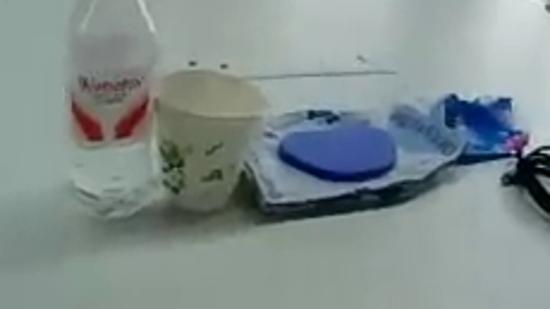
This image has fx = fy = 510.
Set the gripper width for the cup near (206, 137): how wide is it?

6.2 cm.

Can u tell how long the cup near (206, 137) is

9.5 cm.

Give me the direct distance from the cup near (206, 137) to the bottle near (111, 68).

7.4 cm.

